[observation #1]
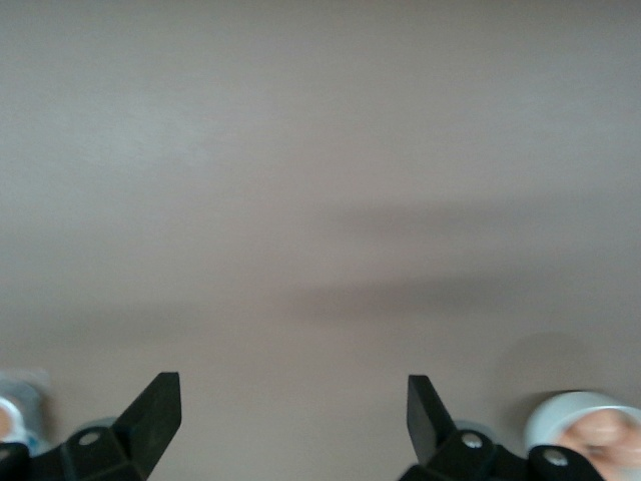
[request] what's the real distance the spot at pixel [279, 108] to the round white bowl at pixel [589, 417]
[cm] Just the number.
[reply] 41.7
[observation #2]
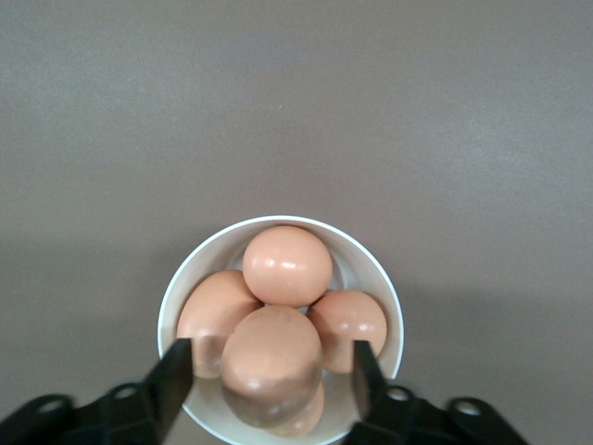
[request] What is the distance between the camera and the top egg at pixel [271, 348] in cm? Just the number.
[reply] 14.5
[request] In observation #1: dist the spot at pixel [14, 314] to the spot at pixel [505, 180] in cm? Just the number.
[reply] 50.6
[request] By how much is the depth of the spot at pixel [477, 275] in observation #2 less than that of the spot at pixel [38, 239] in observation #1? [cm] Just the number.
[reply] 15.4
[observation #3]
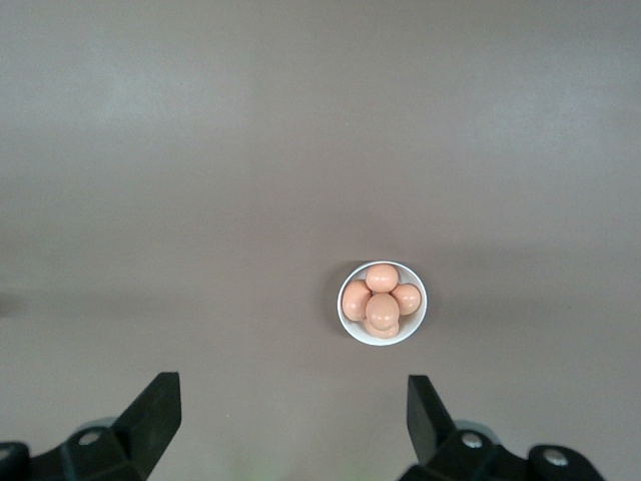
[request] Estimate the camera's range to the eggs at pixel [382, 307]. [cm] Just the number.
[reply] 48.5
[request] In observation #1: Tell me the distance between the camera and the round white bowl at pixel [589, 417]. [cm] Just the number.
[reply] 37.0
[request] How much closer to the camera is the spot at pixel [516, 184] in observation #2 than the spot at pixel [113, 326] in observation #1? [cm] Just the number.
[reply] 17.5
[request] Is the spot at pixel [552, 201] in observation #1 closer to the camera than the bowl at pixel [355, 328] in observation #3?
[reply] yes
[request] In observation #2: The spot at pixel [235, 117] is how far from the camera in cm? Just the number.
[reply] 20.9
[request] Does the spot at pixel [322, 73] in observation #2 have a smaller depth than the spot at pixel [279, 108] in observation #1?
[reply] yes
